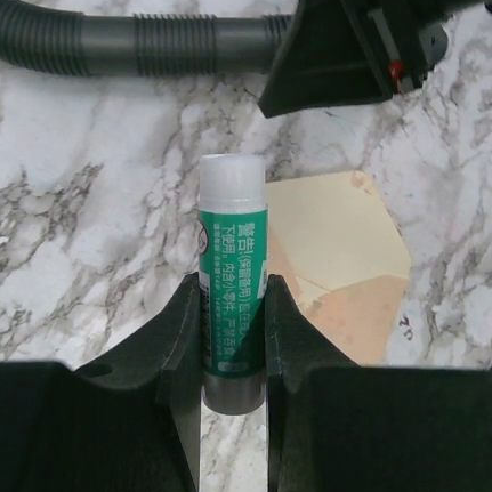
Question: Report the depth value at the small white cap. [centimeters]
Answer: 11.7 cm.

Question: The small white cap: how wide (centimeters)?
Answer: 1.7 cm.

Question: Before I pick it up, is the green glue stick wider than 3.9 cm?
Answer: No.

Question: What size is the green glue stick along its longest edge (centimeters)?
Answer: 7.2 cm.

